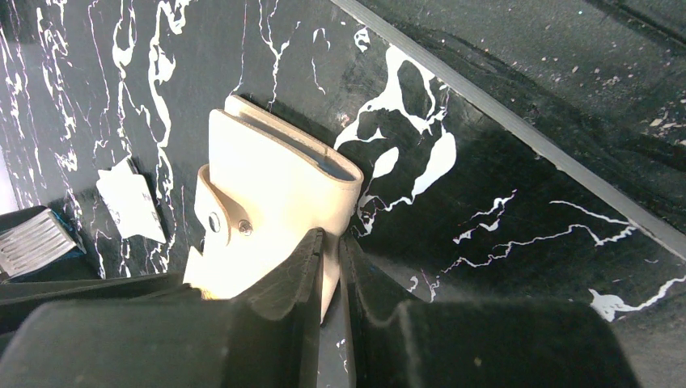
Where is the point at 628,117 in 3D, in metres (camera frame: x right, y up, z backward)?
(0.079, 0.022, -0.094)

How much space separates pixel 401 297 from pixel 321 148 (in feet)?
0.246

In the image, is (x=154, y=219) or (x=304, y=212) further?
(x=154, y=219)

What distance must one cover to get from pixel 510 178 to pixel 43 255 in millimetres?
492

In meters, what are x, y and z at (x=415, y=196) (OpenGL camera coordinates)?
(0.028, 0.000, -0.124)

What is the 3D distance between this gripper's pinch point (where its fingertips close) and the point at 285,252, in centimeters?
2.4

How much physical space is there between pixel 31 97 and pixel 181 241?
256mm

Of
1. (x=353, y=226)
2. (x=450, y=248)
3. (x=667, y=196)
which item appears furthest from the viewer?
(x=353, y=226)

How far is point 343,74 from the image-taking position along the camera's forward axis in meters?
0.124

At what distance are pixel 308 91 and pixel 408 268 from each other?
0.079 meters

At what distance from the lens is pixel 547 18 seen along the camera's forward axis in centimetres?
9.7

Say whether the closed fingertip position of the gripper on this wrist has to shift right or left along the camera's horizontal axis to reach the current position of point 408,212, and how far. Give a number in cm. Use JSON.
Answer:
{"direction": "right", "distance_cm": 2.9}

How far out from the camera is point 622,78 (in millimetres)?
92

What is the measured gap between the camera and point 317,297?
9.7cm

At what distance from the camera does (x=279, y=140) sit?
0.455 ft

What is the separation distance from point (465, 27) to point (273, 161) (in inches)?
3.27

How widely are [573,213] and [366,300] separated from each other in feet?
0.213

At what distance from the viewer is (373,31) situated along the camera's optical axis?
112mm

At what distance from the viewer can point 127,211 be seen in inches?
11.24

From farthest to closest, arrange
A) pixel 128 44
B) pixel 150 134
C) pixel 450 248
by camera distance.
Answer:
1. pixel 150 134
2. pixel 128 44
3. pixel 450 248

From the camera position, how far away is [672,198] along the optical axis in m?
0.093

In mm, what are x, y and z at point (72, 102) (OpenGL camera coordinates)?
(-219, 79, -286)

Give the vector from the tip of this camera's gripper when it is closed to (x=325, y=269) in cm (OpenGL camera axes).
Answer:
(-0.2, -1.4, -0.3)

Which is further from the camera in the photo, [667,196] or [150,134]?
[150,134]

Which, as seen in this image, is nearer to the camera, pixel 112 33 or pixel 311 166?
pixel 311 166

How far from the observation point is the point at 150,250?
299 millimetres

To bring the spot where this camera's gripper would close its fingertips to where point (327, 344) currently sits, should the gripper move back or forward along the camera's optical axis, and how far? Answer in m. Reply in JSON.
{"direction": "forward", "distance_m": 0.040}
